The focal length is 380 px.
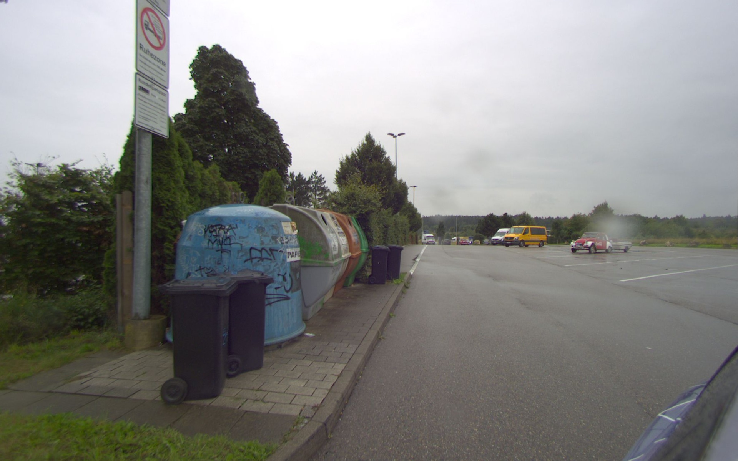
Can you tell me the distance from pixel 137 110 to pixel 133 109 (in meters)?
0.04

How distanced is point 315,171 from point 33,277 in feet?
195

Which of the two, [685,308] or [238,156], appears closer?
[685,308]

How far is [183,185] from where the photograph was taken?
543cm

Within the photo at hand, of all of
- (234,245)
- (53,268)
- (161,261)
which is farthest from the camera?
(53,268)

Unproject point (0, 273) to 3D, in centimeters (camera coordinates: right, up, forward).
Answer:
(-574, -72, 602)

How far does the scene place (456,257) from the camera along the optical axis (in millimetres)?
19090

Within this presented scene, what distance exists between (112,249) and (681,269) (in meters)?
18.3

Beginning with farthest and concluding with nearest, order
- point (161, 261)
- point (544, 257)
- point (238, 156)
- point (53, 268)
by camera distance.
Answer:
point (544, 257) > point (238, 156) > point (53, 268) > point (161, 261)

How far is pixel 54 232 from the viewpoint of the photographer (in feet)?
20.4

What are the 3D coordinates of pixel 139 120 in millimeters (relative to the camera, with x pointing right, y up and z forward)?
(-2591, 1170, 4402)

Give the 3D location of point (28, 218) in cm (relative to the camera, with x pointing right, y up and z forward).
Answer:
(-543, 12, 617)

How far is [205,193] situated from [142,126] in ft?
5.71

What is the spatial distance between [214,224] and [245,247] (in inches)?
16.3

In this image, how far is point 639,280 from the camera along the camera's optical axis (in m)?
11.4

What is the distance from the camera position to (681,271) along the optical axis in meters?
14.5

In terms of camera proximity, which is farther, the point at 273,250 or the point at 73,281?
the point at 73,281

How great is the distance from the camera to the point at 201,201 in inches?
235

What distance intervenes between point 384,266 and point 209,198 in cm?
459

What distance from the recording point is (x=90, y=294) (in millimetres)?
5765

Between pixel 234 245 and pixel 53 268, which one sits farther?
pixel 53 268

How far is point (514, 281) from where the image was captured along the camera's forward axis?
10868mm

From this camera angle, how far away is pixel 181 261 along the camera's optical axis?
434 cm
